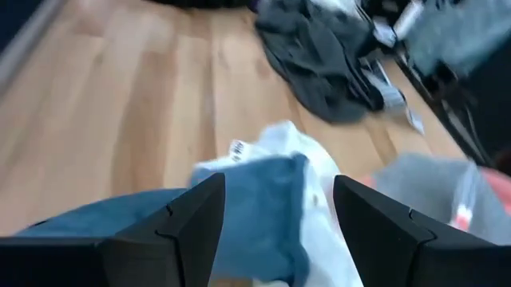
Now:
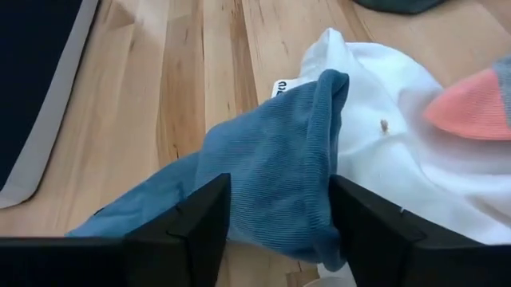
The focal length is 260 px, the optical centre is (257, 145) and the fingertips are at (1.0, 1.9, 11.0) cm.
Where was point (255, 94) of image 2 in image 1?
[215, 146]
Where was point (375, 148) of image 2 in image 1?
[311, 214]
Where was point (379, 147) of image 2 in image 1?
[311, 215]
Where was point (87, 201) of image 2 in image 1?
[13, 205]
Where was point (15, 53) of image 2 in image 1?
out of view
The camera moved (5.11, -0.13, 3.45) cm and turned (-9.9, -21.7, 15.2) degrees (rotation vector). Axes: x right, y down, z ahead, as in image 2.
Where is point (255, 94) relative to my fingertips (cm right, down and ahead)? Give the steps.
Same point in image 1: (215, 146)
Lens distortion: small
With the camera's turn undone = (215, 146) rotated by (9.9, 21.7, -15.2) degrees = (310, 98)
Disparity in x = 310 − 255 = 55 px
Pixels from centre = 310 − 257 = 53 px
Depth = (focal length × move right − pixels from centre × move ahead) / disparity = (260 × 5.11 − 53 × 3.45) / 55 = (1328.6 − 182.85) / 55 = 1145.75 / 55 = 20.8 cm
Right of the camera = (x − centre x) × depth / focal length = (255 − 257) × 20.8 / 260 = -0.2 cm
Down from the camera = (y − centre y) × depth / focal length = (94 − 145) × 20.8 / 260 = -4.1 cm
Offset = (right, down, depth) − fingertips = (-0.2, -4.1, 20.8) − (1.0, 1.9, 11.0) = (-1.2, -6.0, 9.8) cm
Is that point where the fingertips would close? no
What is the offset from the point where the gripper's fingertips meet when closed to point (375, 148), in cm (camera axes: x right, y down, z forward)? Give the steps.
Same point in image 1: (311, 214)
Lens distortion: small
With the camera's turn undone = (311, 214) rotated by (9.9, 21.7, -15.2) degrees = (438, 142)
Disparity in x = 438 − 375 = 63 px
Pixels from centre = 438 − 257 = 181 px
Depth = (focal length × move right − pixels from centre × move ahead) / disparity = (260 × 5.11 − 181 × 3.45) / 63 = (1328.6 − 624.45) / 63 = 704.15 / 63 = 11.2 cm
Right of the camera = (x − centre x) × depth / focal length = (375 − 257) × 11.2 / 260 = 5.1 cm
Down from the camera = (y − centre y) × depth / focal length = (148 − 145) × 11.2 / 260 = 0.1 cm
Offset = (right, down, depth) − fingertips = (5.1, 0.1, 11.2) − (1.0, 1.9, 11.0) = (4.1, -1.8, 0.2) cm
Is that point where the fingertips would close? maybe
